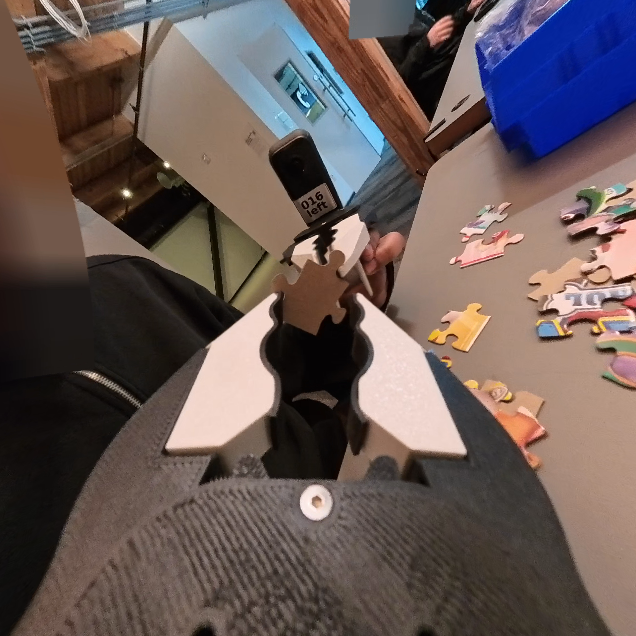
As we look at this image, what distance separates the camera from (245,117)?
3558 millimetres

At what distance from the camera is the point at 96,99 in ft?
12.04

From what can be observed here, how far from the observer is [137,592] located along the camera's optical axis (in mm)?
40

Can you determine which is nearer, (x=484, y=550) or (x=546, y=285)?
(x=484, y=550)

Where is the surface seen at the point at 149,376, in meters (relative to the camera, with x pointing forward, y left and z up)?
(0.270, 0.171, -0.059)

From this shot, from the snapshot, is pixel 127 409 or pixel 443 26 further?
pixel 443 26

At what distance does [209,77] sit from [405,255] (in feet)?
14.52

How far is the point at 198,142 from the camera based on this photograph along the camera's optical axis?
13.416 ft

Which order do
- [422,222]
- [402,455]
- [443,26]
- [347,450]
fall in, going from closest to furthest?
[402,455] < [347,450] < [422,222] < [443,26]

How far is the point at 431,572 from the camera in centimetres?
4.2

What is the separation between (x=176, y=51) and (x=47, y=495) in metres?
4.82

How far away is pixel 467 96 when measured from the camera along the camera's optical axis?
49.1 centimetres

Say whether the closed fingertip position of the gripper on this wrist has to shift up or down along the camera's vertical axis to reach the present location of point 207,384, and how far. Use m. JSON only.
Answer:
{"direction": "down", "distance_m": 0.034}

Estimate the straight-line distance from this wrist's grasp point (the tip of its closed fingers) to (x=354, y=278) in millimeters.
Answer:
62

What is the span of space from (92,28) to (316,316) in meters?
3.73

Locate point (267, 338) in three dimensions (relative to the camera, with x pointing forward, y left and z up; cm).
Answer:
(9.8, 1.9, -0.7)

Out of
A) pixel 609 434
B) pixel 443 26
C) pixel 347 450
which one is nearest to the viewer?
pixel 609 434

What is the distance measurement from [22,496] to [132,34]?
5.27 m

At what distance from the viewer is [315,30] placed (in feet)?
4.27

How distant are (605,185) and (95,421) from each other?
443 mm

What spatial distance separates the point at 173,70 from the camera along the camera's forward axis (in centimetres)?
343.7

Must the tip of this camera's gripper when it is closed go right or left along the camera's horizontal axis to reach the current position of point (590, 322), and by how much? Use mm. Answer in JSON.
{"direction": "right", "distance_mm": 155}

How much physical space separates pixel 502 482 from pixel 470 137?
0.55 m

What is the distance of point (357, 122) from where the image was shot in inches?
178.47

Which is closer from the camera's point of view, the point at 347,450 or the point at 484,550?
the point at 484,550

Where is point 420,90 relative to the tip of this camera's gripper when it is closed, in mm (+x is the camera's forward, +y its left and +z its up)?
(1433, -607, 1339)

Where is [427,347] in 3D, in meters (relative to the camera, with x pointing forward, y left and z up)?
(0.231, -0.095, -0.025)
